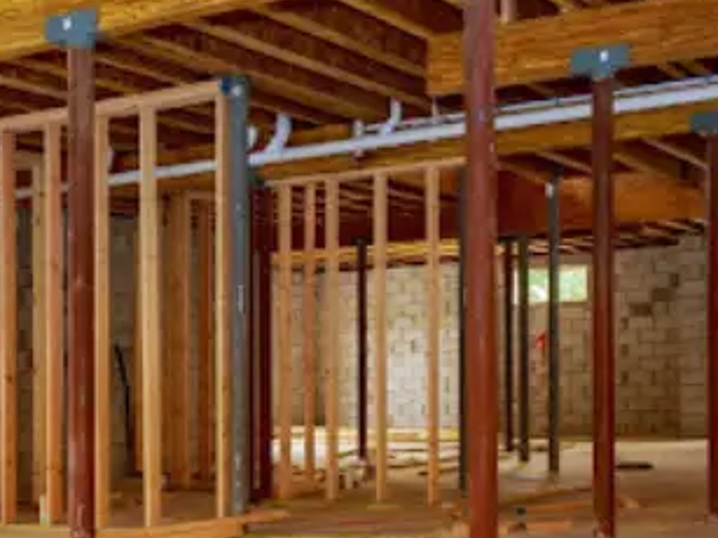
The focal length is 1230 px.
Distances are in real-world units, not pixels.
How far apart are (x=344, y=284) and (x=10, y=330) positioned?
1206cm

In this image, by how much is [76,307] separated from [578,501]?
431 cm

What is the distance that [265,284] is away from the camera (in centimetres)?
1044

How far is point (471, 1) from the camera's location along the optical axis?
458 centimetres

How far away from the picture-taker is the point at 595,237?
5745 millimetres

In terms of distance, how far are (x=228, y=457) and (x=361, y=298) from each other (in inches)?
189

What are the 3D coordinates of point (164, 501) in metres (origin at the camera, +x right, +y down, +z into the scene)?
(-1.49, 1.80, 9.55)

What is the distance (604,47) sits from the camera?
630cm

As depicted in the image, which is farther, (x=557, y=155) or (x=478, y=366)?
(x=557, y=155)

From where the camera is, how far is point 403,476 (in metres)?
11.1

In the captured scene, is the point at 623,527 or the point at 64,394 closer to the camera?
the point at 623,527

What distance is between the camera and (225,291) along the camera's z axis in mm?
7473

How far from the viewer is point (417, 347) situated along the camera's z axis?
19.2 meters

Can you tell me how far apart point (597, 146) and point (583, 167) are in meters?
5.50

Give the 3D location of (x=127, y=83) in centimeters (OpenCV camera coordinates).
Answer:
(-146, -118, 798)

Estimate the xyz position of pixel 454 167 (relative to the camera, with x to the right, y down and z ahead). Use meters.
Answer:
(0.73, -0.77, 9.30)

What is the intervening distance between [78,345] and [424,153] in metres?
4.34

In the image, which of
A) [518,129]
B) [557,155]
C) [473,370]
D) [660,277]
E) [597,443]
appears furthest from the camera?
[660,277]

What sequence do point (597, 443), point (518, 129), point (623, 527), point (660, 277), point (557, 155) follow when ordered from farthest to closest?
point (660, 277), point (557, 155), point (518, 129), point (623, 527), point (597, 443)

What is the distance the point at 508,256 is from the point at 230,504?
671 cm

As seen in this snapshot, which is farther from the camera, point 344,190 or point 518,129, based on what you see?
point 344,190

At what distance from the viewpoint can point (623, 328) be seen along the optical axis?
17521 mm

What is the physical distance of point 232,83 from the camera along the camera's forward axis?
7.59 meters
